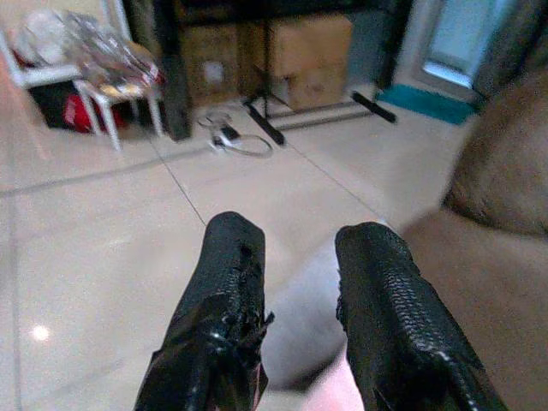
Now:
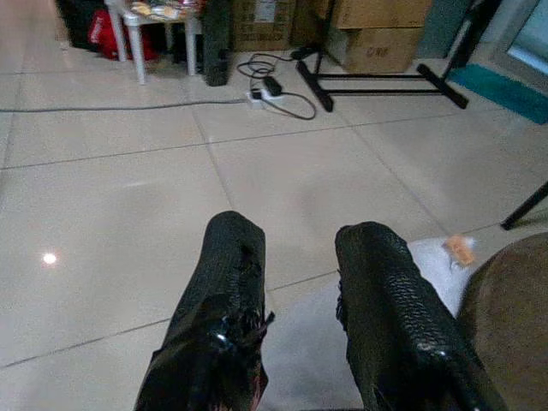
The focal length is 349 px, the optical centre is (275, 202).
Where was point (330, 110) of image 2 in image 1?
[282, 143]
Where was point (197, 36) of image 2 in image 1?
[159, 103]
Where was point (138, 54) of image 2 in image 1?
[111, 127]
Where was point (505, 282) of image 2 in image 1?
hidden
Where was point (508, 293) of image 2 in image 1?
hidden
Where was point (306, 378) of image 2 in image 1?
[288, 350]
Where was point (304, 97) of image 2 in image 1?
[258, 136]
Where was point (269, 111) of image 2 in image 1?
[230, 153]
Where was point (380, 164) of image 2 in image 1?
[331, 182]
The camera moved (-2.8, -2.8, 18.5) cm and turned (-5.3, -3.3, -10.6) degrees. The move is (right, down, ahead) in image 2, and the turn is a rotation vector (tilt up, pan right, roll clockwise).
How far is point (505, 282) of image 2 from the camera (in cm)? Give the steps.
Match in image 1: hidden, so can't triangulate
Estimated depth ≈ 42.2 cm
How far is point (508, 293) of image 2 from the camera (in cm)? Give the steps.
Match in image 1: hidden, so can't triangulate
Estimated depth ≈ 40.8 cm
